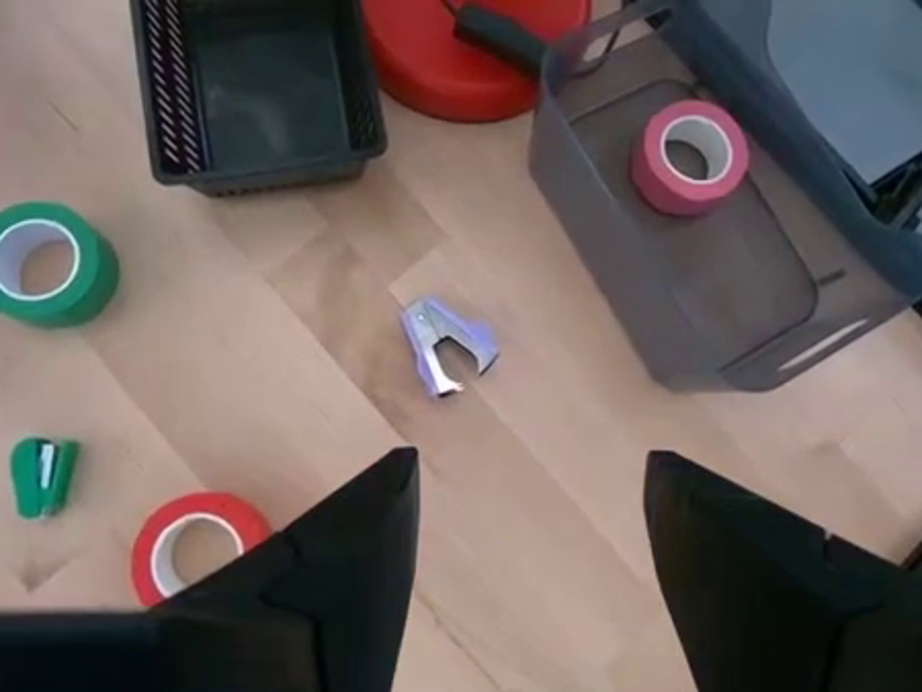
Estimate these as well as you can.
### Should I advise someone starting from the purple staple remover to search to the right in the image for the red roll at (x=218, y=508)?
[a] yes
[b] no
[b] no

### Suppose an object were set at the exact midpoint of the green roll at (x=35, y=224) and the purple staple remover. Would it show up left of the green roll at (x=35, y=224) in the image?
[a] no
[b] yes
[a] no

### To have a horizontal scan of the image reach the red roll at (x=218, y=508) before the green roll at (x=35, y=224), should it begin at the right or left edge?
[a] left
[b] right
[b] right

